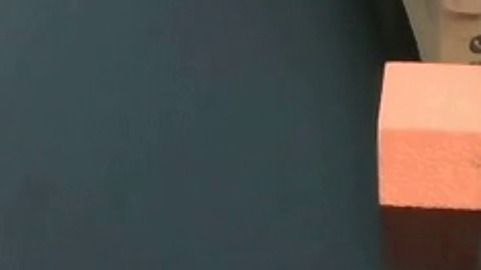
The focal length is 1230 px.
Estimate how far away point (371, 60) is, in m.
0.472
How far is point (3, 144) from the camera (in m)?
0.447
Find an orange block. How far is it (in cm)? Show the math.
Pixel: (436, 119)
Edge pixels: (434, 64), (434, 207)
Size in pixels = 207 − 64 = 143 px
Actual size ≈ 4.8 cm
Distance from the camera = focal length × actual size ÷ size in pixels = 1230 × 4.8 ÷ 143 = 41.3 cm
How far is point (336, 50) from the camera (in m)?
0.479
